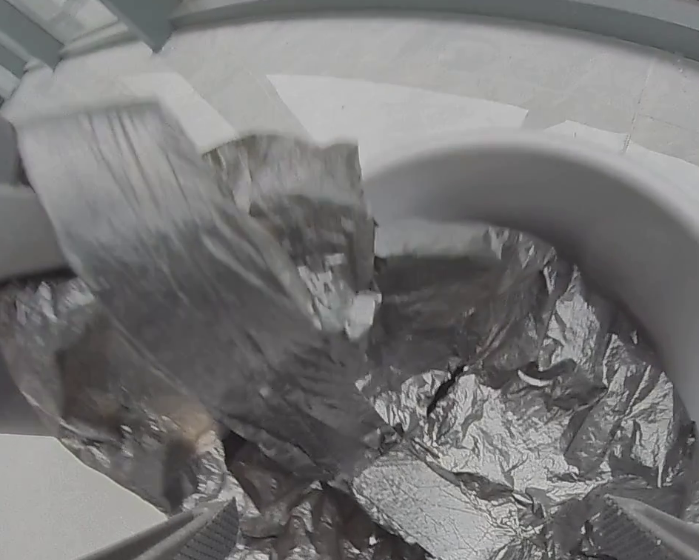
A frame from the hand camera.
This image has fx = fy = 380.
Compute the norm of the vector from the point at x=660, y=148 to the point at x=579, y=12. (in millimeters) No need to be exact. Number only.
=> 231
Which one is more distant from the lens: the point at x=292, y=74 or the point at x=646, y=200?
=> point at x=292, y=74
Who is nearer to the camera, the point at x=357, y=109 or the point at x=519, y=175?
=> point at x=519, y=175
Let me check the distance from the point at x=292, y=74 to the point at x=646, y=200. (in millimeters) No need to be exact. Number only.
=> 650
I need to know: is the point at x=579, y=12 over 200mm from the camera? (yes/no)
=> Yes.
